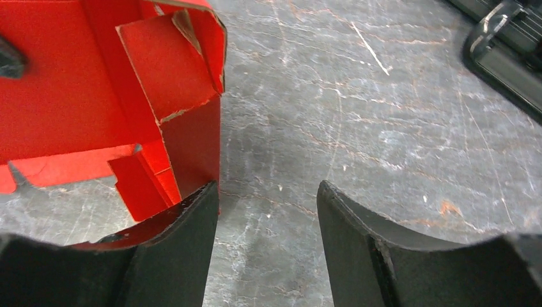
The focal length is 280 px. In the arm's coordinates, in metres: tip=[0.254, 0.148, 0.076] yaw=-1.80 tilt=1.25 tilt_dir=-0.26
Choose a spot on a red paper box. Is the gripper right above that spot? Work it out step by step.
Red paper box: pixel (117, 89)
Spot straight below the gripper: (258, 207)
Offset right in the picture ≈ -0.085 m
Offset up in the picture ≈ 0.051 m
Picture right, in the arm's axes = (cos(yaw), sin(yaw)) = (cos(-1.80), sin(-1.80)) = (-0.227, -0.974)
Picture up, in the arm's axes = (-sin(yaw), cos(yaw)) = (0.974, -0.227)
Move = offset right × picture right + offset up × picture up = -0.085 × (-0.227, -0.974) + 0.051 × (0.974, -0.227) = (0.069, 0.071) m
Goal = tip + move = (0.254, 0.148) + (0.069, 0.071) = (0.323, 0.219) m
Length of the move = √(0.069² + 0.071²) = 0.099 m
Lined up (within 0.02 m)? 0.099 ≥ 0.02, so no
